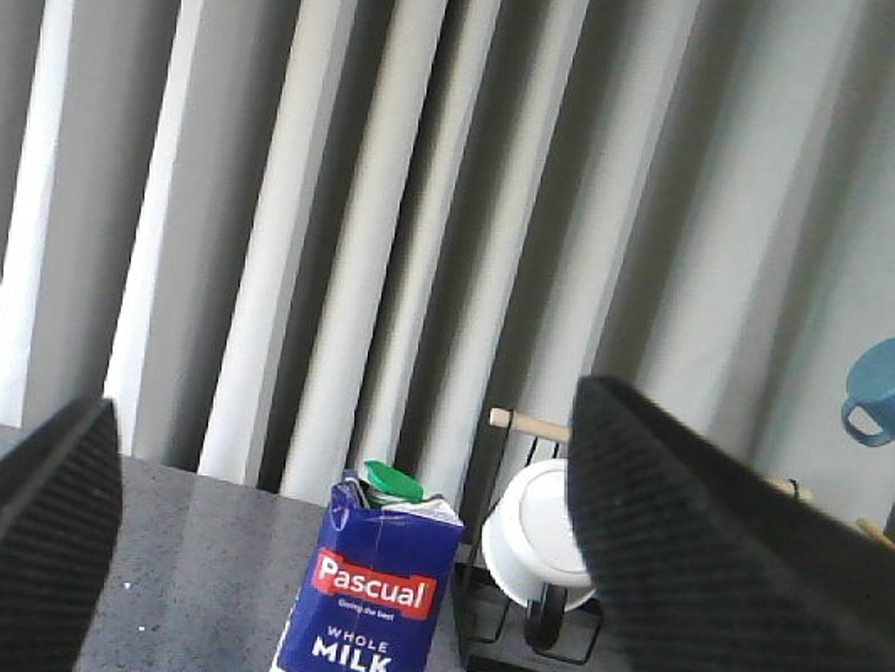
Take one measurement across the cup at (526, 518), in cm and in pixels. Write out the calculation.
Real size: about 8.1 cm
Opposite edges: (517, 474), (542, 593)
Size in pixels = sqrt((542 - 517)^2 + (593 - 474)^2) = 122 px
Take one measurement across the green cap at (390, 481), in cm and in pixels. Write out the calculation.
Real size: about 3.2 cm
Opposite edges: (367, 469), (422, 497)
Size in pixels = sqrt((422 - 367)^2 + (497 - 469)^2) = 62 px
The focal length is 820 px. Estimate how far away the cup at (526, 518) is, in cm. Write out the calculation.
Depth = focal length * real size / size in pixels = 820 * 8.1 / 122 = 54.4 cm
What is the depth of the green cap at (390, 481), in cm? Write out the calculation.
Depth = focal length * real size / size in pixels = 820 * 3.2 / 62 = 42.3 cm
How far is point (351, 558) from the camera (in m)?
0.381
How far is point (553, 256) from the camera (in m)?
0.757
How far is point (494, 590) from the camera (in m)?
0.710
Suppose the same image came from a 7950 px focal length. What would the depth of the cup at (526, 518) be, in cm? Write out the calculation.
Depth = focal length * real size / size in pixels = 7950 * 8.1 / 122 = 527.8 cm
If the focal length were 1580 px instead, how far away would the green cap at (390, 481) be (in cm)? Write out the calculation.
Depth = focal length * real size / size in pixels = 1580 * 3.2 / 62 = 81.5 cm
